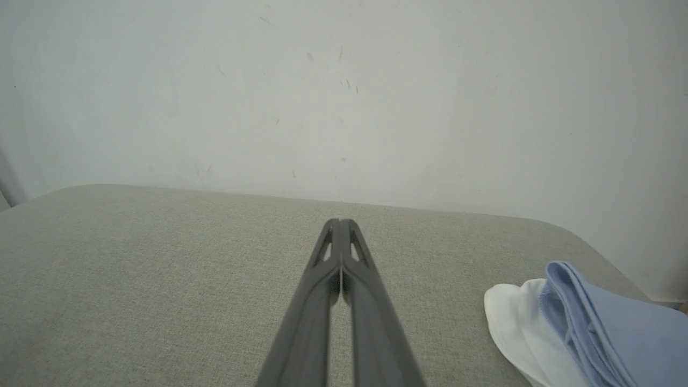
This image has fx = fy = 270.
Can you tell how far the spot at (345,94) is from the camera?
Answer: The camera is 21.7 inches from the spot at (345,94).
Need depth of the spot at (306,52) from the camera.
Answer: The spot at (306,52) sits about 20.6 inches away.
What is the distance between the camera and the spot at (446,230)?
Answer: The spot at (446,230) sits about 15.8 inches away.
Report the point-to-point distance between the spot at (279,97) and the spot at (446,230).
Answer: Close to 17.4 inches.
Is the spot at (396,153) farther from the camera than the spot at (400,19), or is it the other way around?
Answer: The more distant is the spot at (396,153).
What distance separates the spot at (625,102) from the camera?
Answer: Roughly 18.7 inches.
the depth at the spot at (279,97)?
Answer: 22.6 inches, roughly.
